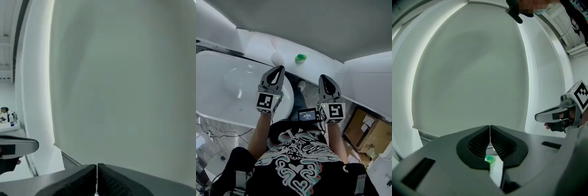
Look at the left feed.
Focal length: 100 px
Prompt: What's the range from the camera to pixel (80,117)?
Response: Approximately 40.4 cm.

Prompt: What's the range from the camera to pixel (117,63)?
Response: Approximately 26.9 cm.

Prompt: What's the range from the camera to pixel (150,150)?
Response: Approximately 20.2 cm.

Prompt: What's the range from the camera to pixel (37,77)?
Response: Approximately 61.3 cm.

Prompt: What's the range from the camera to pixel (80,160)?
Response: Approximately 42.4 cm.

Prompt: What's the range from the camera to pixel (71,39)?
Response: Approximately 43.7 cm.

